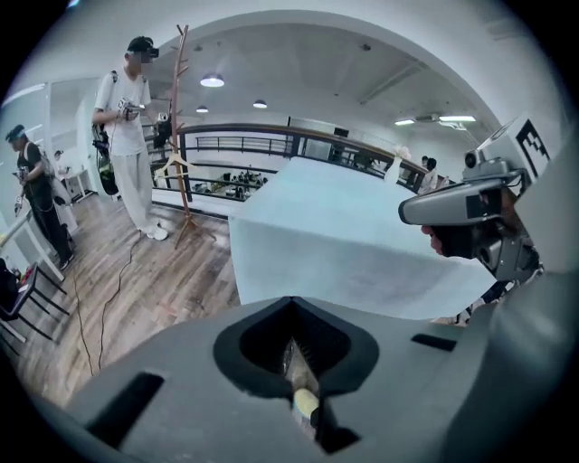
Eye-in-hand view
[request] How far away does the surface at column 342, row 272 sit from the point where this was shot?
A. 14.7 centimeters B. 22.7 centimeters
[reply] B.
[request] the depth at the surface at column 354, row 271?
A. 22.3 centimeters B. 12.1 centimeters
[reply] A.
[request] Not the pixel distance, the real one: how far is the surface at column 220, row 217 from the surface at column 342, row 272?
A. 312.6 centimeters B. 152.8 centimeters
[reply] B.
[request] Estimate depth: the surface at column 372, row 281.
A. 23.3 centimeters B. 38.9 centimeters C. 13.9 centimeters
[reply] A.
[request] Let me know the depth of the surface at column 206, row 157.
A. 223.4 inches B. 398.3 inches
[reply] A.
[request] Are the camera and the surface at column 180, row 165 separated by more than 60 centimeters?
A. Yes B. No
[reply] A.
